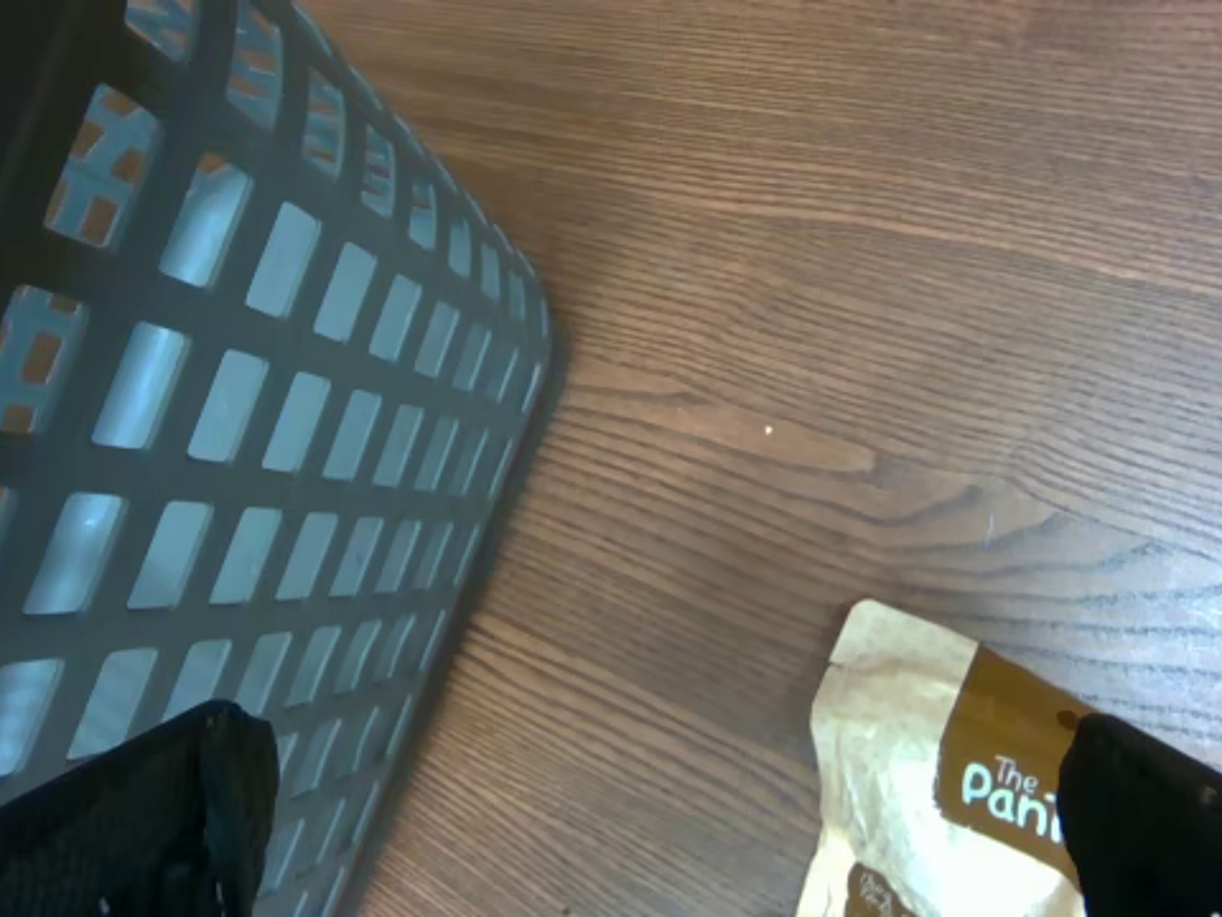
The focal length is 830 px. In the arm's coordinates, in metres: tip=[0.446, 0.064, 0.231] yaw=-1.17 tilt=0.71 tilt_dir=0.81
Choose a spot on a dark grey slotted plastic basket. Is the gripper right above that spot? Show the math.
Dark grey slotted plastic basket: at (207, 365)
Where the gripper would land: (845, 660)
Error right in the image ~ -0.114 m
Error up in the image ~ 0.068 m
Image right, in the arm's axes = (cos(yaw), sin(yaw)) = (cos(-1.17), sin(-1.17)) = (0.390, -0.921)
Image up, in the arm's axes = (-sin(yaw), cos(yaw)) = (0.921, 0.390)
Move = error right * image right + error up * image up = -0.114 * (0.390, -0.921) + 0.068 * (0.921, 0.390) = (0.018, 0.132) m
New position = tip + move = (0.446, 0.064) + (0.018, 0.132) = (0.464, 0.196) m
Length of the move = sqrt(0.018**2 + 0.132**2) = 0.133 m
Lined up (within 0.02 m)? 0.133 >= 0.02, so no
